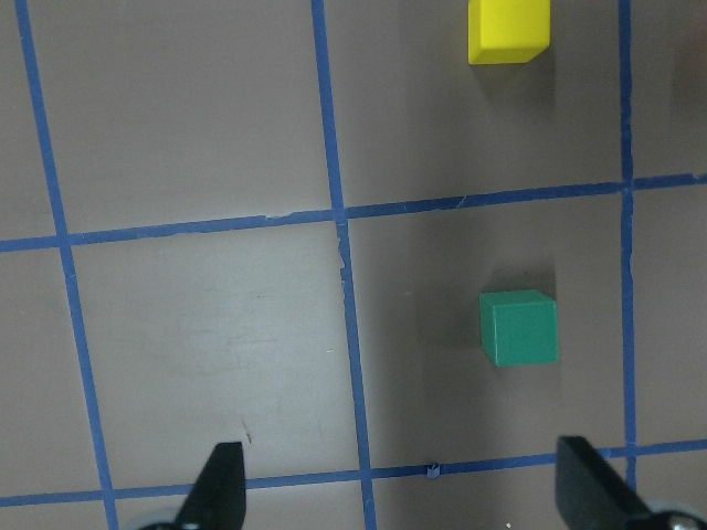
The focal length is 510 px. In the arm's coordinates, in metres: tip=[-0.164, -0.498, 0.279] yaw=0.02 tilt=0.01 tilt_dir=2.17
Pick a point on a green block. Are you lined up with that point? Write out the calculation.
Green block: pixel (519, 328)
Where the gripper would land: (375, 299)
Error right in the picture ~ 0.110 m
Error up in the picture ~ -0.017 m
Picture right, in the arm's axes = (cos(yaw), sin(yaw)) = (cos(0.02), sin(0.02)) = (1.000, 0.020)
Picture up, in the arm's axes = (-sin(yaw), cos(yaw)) = (-0.020, 1.000)
Move = error right * picture right + error up * picture up = 0.110 * (1.000, 0.020) + (-0.017) * (-0.020, 1.000) = (0.110, -0.015) m
Target = tip + move = (-0.164, -0.498) + (0.110, -0.015) = (-0.054, -0.513) m
Distance to move = sqrt(0.110**2 + (-0.015)**2) = 0.111 m
Lined up (within 0.02 m)? 0.111 >= 0.02, so no
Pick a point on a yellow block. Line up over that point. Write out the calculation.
Yellow block: pixel (507, 29)
Where the gripper would land: (375, 299)
Error right in the picture ~ 0.095 m
Error up in the picture ~ 0.203 m
Picture right, in the arm's axes = (cos(yaw), sin(yaw)) = (cos(0.02), sin(0.02)) = (1.000, 0.020)
Picture up, in the arm's axes = (-sin(yaw), cos(yaw)) = (-0.020, 1.000)
Move = error right * picture right + error up * picture up = 0.095 * (1.000, 0.020) + 0.203 * (-0.020, 1.000) = (0.091, 0.205) m
Target = tip + move = (-0.164, -0.498) + (0.091, 0.205) = (-0.073, -0.293) m
Distance to move = sqrt(0.091**2 + 0.205**2) = 0.224 m
Lined up before the move (within 0.02 m)? 0.224 >= 0.02, so no
